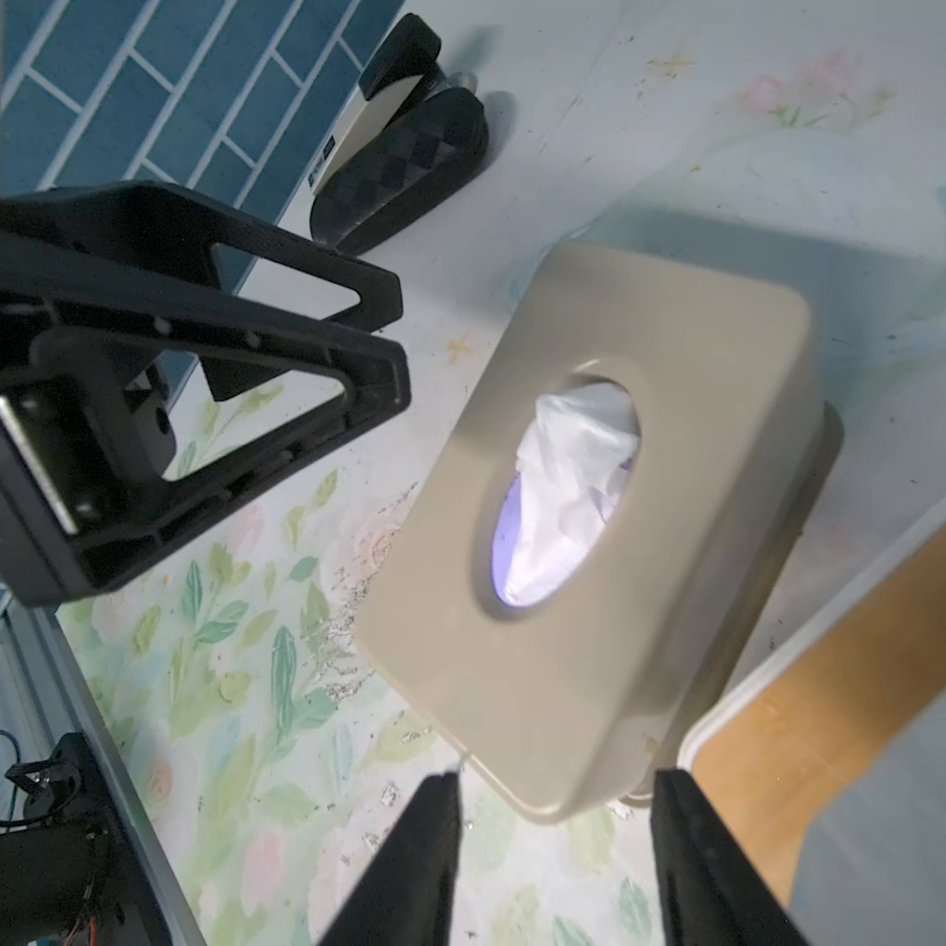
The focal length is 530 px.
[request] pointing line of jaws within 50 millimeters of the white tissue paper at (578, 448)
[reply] yes
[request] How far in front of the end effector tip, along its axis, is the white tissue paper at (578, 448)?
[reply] roughly 0.099 meters
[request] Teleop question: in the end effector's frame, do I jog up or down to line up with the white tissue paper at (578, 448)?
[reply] up
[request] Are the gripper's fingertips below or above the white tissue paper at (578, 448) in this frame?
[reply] below
